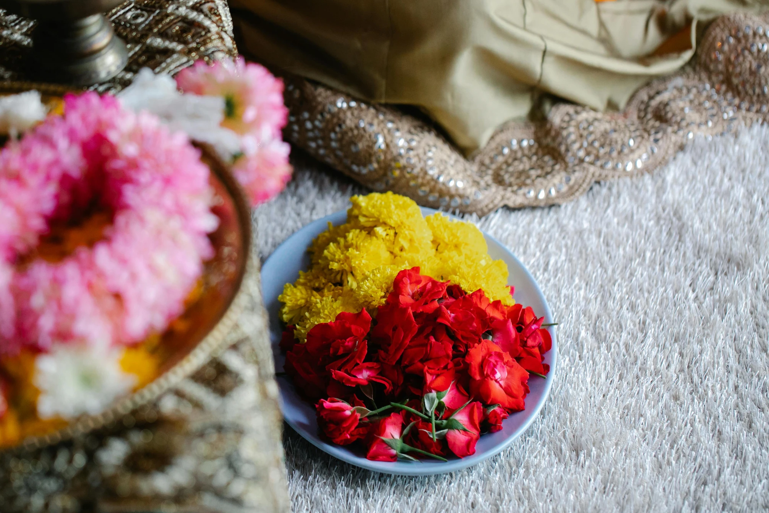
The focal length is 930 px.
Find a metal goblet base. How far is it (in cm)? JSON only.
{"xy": [76, 52], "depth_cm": 68.0}
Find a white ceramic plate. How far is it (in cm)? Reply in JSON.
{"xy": [304, 410], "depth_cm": 83.4}
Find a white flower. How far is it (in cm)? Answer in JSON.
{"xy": [181, 110], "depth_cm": 58.3}
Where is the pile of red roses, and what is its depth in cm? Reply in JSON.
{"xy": [418, 370], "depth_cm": 79.4}
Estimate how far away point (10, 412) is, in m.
0.49
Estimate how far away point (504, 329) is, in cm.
82.0
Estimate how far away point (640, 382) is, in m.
0.93
